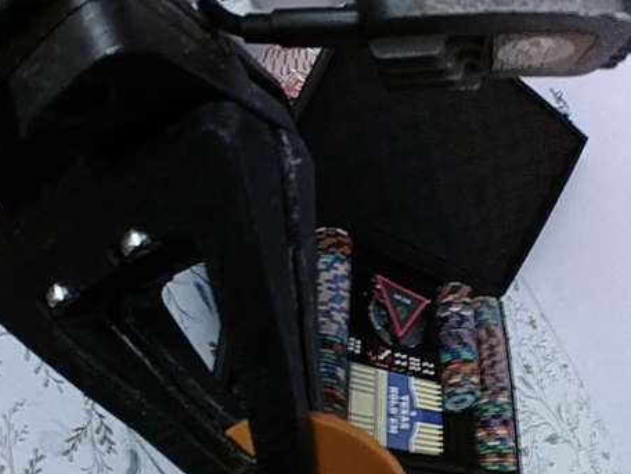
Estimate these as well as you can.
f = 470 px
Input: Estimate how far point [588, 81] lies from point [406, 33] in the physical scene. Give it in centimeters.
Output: about 53.3 cm
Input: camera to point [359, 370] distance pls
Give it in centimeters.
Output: about 35.7 cm
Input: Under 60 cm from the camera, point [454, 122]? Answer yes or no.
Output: yes
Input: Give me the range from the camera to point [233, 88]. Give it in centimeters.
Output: about 7.4 cm
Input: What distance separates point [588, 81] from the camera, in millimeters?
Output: about 477 mm
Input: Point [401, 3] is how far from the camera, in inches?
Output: about 2.6 in
